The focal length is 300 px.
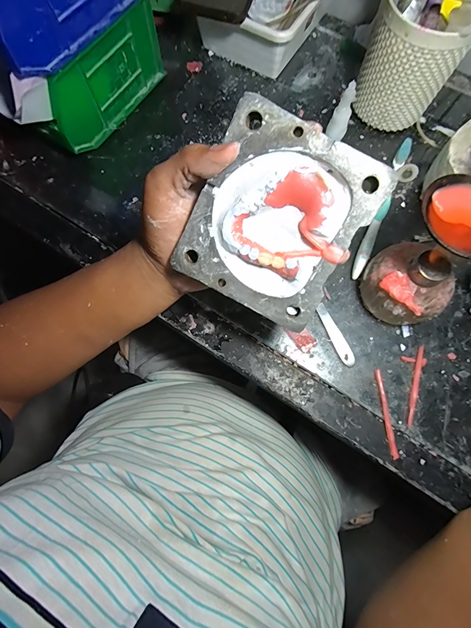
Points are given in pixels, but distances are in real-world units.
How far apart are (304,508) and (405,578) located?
0.333 feet

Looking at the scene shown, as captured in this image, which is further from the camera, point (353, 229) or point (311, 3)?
point (311, 3)

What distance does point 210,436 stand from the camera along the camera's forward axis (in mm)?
312

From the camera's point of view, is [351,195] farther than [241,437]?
No

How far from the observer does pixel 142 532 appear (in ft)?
0.78

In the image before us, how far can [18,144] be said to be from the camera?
14.07 inches

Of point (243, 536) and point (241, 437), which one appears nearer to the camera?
point (243, 536)

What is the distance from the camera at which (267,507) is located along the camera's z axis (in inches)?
10.89

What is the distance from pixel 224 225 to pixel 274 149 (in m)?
0.06

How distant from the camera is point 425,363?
29.6 centimetres

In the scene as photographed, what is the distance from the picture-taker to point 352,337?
0.31 meters

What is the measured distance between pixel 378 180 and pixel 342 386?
0.610 feet

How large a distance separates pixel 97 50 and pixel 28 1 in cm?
7.2

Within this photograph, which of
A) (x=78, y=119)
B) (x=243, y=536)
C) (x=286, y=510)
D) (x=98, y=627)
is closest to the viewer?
(x=98, y=627)

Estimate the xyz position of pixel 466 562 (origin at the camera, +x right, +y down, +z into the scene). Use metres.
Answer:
(0.179, 0.194, 0.235)

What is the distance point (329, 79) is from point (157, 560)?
544 mm

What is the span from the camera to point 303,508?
1.005 ft

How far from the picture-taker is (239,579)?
237mm

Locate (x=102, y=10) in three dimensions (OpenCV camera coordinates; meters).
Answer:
(-0.125, -0.285, 0.284)

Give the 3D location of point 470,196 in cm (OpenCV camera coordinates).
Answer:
(18.1, -9.1, 23.3)

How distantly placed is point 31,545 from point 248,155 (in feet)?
0.96

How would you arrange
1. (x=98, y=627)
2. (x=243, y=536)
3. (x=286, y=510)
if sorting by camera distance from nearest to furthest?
(x=98, y=627) → (x=243, y=536) → (x=286, y=510)

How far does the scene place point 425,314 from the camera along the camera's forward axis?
27.0cm
